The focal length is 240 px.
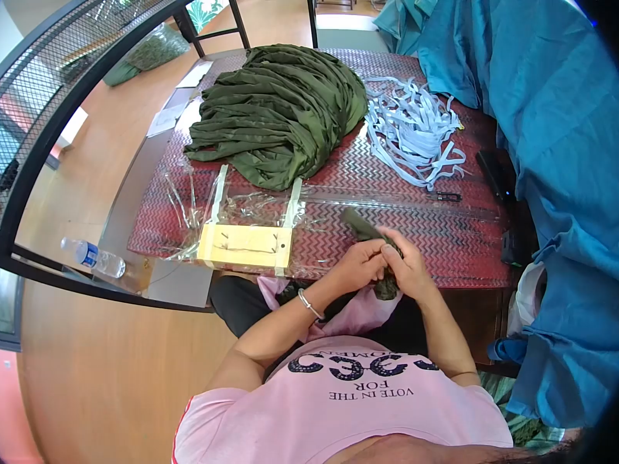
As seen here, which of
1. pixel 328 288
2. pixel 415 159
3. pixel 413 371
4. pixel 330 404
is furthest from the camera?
pixel 415 159

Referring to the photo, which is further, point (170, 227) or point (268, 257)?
point (170, 227)

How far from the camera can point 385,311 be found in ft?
1.743

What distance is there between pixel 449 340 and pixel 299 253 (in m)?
0.339

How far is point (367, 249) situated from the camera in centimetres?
37.5

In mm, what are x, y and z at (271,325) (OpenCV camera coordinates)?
(-59, 152, 365)

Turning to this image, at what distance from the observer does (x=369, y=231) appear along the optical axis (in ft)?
1.407

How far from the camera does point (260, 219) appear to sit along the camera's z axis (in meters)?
0.511

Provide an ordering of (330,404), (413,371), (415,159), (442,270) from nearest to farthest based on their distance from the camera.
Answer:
(330,404) → (413,371) → (442,270) → (415,159)

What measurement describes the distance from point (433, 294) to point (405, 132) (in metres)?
0.401

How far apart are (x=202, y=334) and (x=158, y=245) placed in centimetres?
64.0

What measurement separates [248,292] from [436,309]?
0.425 metres

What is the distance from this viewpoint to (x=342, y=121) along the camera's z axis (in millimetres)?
500

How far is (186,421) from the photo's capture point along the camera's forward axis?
0.177m

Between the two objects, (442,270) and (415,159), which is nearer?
(442,270)

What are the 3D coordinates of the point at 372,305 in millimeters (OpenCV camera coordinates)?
(149, 172, 529)

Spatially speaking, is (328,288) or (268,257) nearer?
(328,288)

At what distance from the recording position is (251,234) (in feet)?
1.577

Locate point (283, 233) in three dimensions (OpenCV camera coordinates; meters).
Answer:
(-0.053, 0.002, 0.478)

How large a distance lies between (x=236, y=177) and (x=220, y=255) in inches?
8.04

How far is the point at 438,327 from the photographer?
0.337 metres

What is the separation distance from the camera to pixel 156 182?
1.892 ft

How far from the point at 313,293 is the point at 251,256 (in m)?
0.165
